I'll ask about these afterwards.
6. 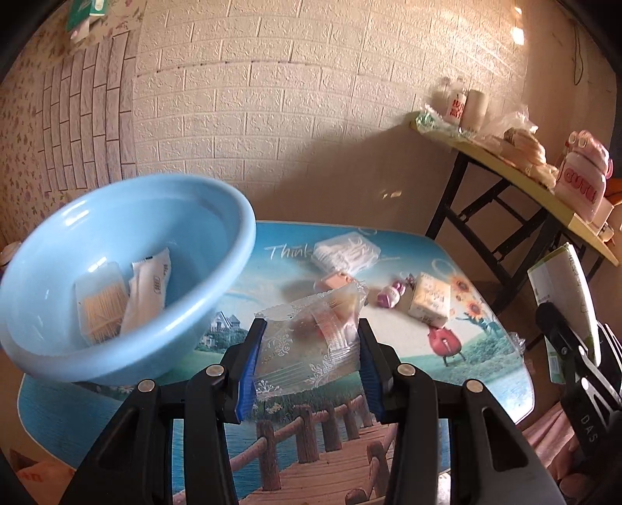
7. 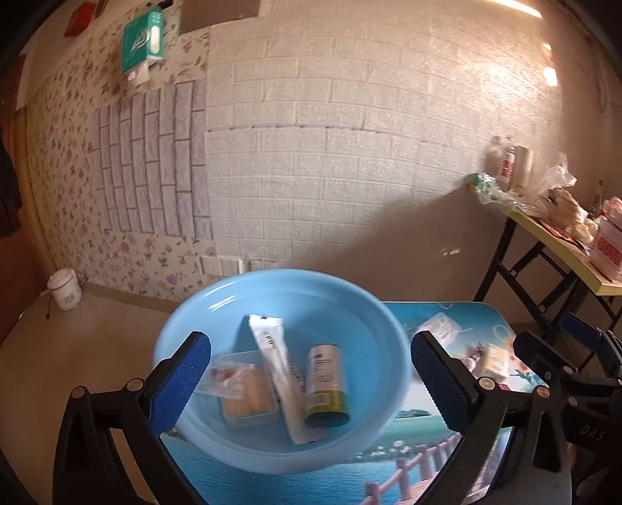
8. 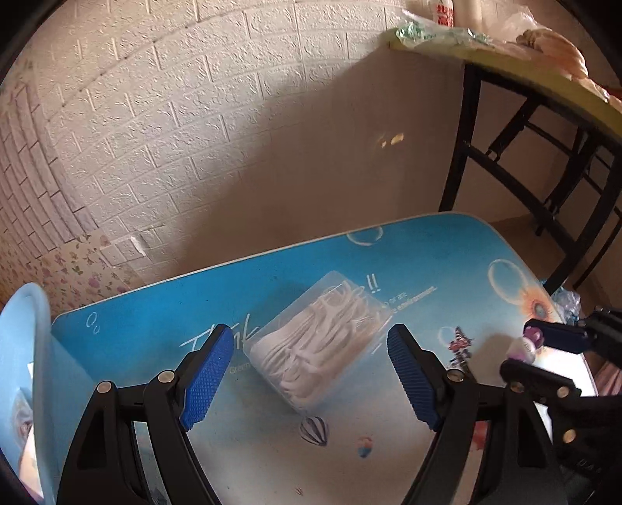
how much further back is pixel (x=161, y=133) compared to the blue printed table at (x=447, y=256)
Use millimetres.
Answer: Estimated 229 millimetres.
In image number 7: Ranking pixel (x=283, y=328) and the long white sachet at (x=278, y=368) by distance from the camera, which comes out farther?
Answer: Pixel (x=283, y=328), I'd say.
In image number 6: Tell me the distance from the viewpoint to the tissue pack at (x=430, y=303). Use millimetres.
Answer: That's 240 millimetres.
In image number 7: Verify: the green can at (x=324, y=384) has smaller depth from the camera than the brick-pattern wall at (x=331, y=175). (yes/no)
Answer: Yes
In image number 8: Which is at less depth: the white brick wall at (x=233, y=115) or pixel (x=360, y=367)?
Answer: That would be pixel (x=360, y=367).
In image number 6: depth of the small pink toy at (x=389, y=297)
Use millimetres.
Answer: Maybe 249 millimetres.
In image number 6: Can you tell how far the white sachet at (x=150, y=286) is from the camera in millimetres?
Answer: The camera is 169 millimetres from the white sachet at (x=150, y=286).
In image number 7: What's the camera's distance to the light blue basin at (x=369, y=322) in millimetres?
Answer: Estimated at 274 millimetres.
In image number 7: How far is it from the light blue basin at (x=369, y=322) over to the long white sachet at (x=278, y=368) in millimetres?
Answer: approx 121 millimetres
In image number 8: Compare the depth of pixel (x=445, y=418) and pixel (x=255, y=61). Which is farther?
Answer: The farther one is pixel (x=255, y=61).
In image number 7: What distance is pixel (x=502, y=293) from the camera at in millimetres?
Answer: Maybe 891 millimetres.
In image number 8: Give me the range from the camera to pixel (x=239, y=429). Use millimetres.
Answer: Close to 113 millimetres.
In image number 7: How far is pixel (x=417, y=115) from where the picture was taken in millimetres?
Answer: I'd say 575 millimetres.
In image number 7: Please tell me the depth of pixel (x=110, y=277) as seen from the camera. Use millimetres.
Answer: I'd estimate 1027 millimetres.
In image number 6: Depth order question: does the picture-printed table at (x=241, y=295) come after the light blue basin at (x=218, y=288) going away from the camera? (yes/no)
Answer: Yes
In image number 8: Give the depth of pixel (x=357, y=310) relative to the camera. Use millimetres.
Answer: It's 140 millimetres away.
